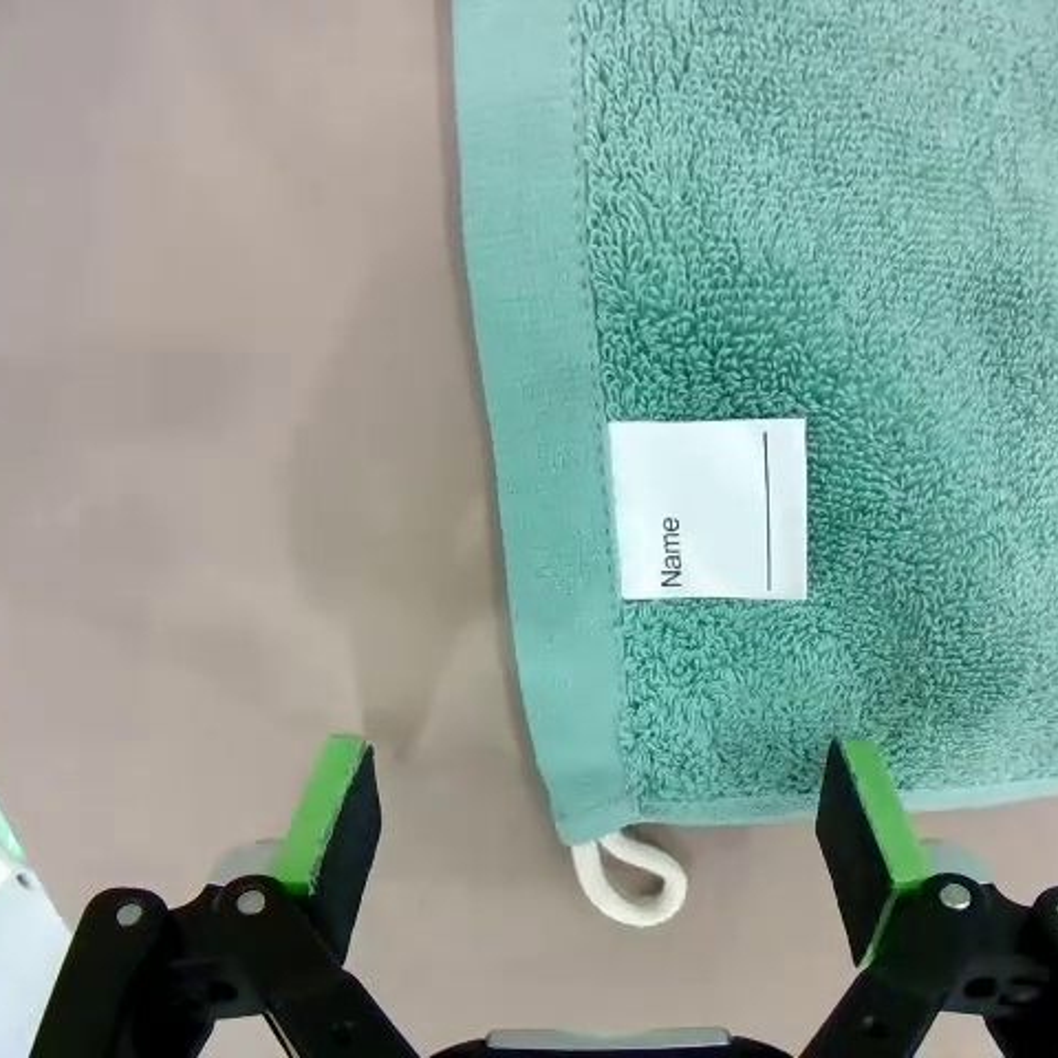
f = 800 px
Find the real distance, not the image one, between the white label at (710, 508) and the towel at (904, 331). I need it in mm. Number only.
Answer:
43
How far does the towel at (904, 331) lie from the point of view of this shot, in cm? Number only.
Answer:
11.7
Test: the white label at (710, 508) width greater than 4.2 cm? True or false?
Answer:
False
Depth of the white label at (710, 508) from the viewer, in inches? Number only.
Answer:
5.1
